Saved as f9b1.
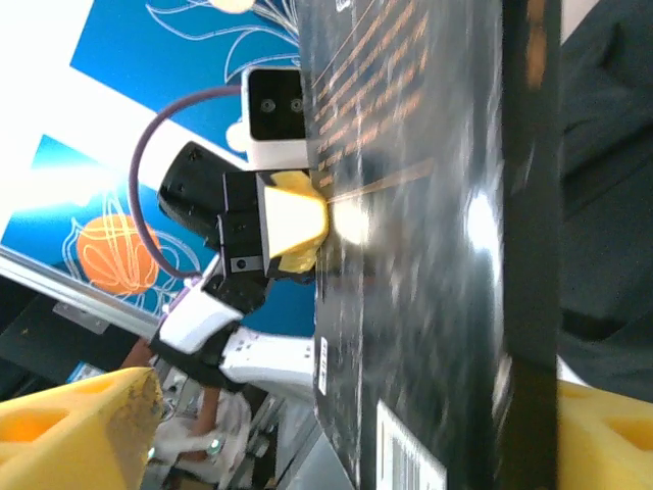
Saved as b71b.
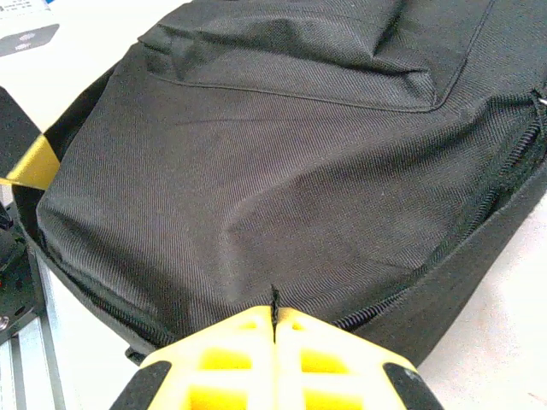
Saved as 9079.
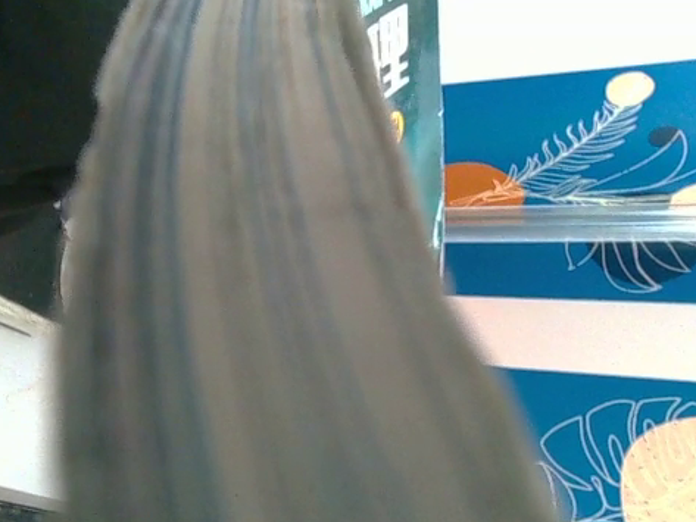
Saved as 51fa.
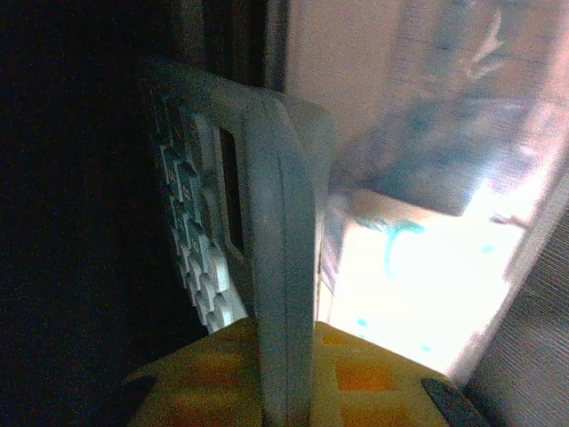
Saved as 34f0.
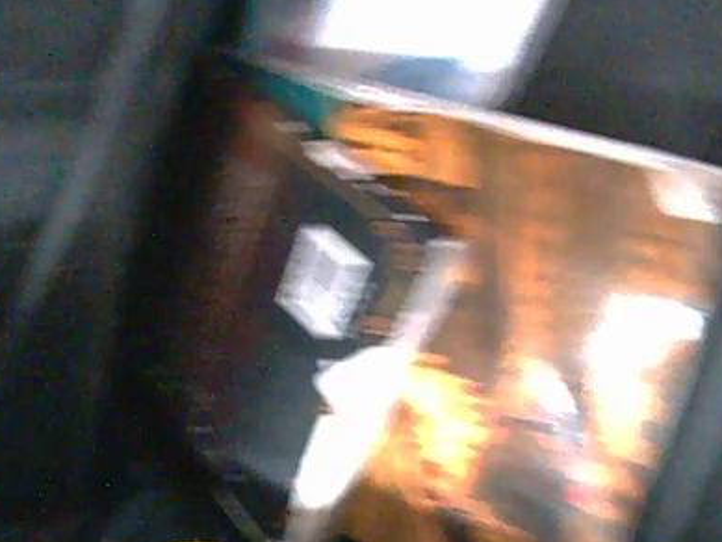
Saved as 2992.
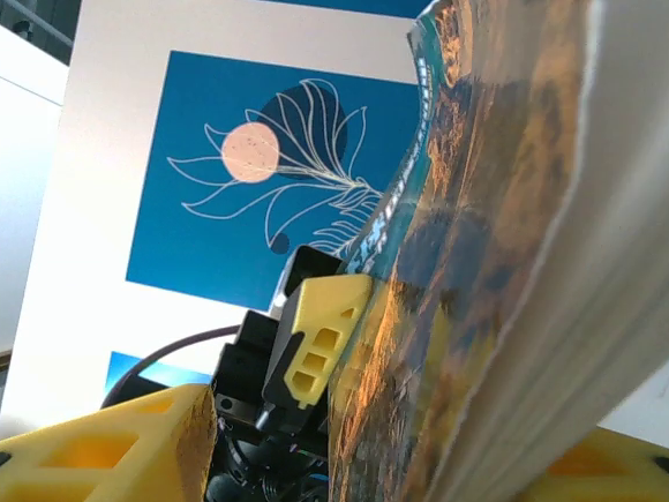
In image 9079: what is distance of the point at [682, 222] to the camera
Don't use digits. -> eighty-four centimetres
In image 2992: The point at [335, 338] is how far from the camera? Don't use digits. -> twenty centimetres
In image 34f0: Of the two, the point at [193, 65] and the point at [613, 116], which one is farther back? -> the point at [193, 65]
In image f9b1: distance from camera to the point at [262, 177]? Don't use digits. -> twenty-one centimetres
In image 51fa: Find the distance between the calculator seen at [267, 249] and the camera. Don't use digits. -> five centimetres
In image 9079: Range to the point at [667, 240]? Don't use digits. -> eighty-six centimetres
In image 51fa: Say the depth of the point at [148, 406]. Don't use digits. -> six centimetres
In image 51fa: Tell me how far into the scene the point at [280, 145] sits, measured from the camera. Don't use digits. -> five centimetres
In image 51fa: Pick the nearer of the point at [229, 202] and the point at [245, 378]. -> the point at [245, 378]
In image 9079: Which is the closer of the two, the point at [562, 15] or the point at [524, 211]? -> the point at [562, 15]
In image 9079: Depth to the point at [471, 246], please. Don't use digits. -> ninety-five centimetres
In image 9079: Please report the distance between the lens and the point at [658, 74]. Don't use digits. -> sixty-seven centimetres
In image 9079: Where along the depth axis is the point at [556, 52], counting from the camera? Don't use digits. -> sixty-seven centimetres
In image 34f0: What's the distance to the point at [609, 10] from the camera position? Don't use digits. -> twenty-one centimetres
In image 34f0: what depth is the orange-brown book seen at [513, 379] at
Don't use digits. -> twenty-one centimetres
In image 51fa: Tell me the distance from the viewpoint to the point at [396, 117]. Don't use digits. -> fifteen centimetres
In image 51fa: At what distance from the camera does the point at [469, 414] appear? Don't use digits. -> five centimetres
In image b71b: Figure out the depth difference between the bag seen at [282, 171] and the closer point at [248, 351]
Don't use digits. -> fourteen centimetres
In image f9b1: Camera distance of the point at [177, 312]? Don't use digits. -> forty-eight centimetres
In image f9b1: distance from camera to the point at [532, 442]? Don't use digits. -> six centimetres
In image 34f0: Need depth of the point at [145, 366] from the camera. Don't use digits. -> thirty-one centimetres
